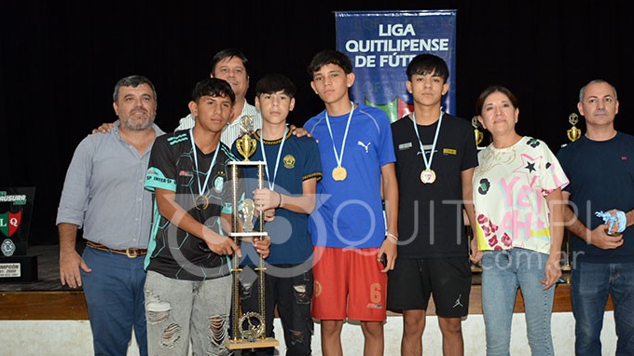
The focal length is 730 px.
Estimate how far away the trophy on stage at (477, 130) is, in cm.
459.0
